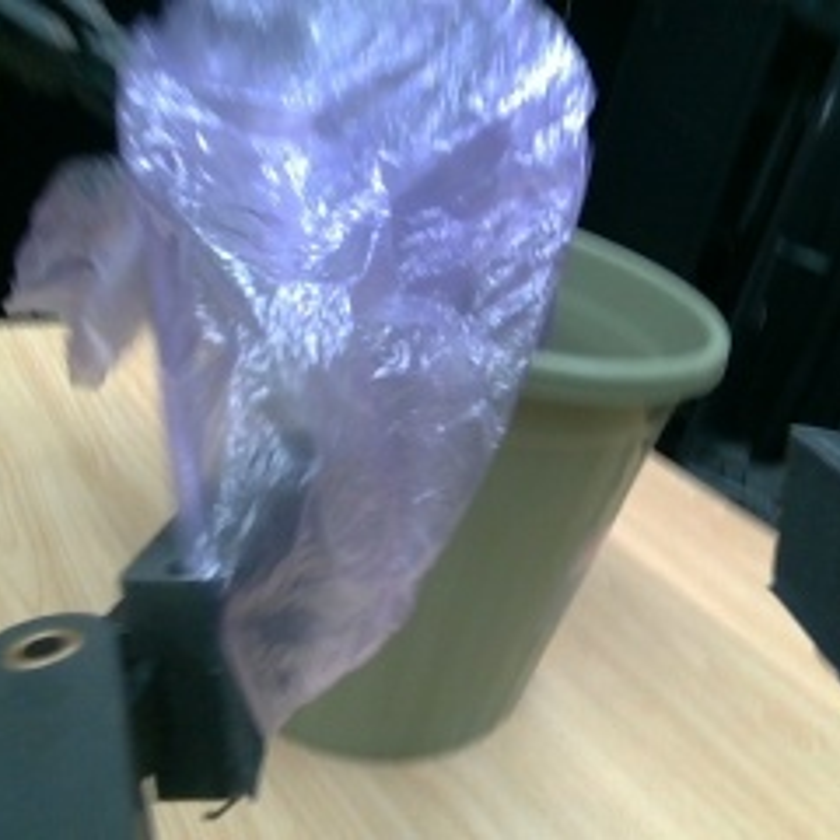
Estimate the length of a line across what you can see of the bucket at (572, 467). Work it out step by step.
Actual span ≈ 24.7 cm
Edges: (381, 758), (667, 272)
Span in the image = √((667 - 381)² + (758 - 272)²) = 564 px
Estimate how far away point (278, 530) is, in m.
0.082
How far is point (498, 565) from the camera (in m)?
0.271
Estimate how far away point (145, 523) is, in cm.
41.3
